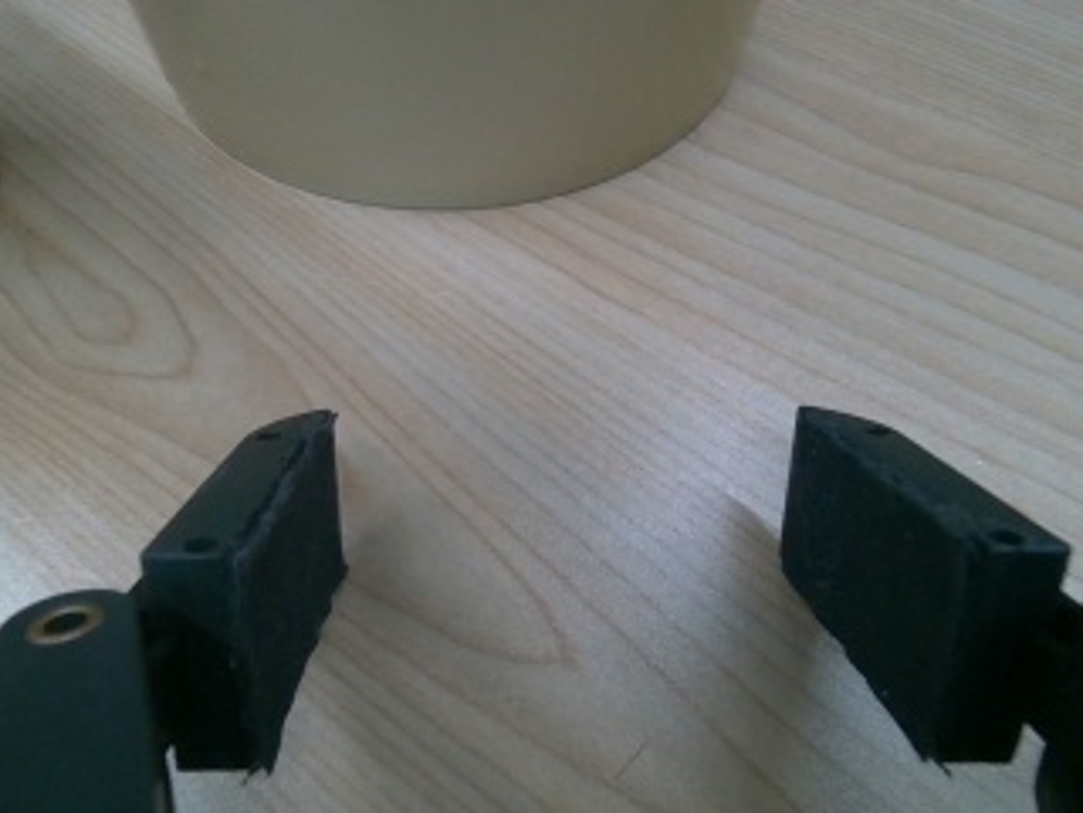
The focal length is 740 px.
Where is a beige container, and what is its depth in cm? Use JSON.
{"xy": [397, 103], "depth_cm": 12.0}
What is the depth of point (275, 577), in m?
0.067
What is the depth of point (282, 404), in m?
0.119
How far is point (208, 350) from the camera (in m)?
0.124
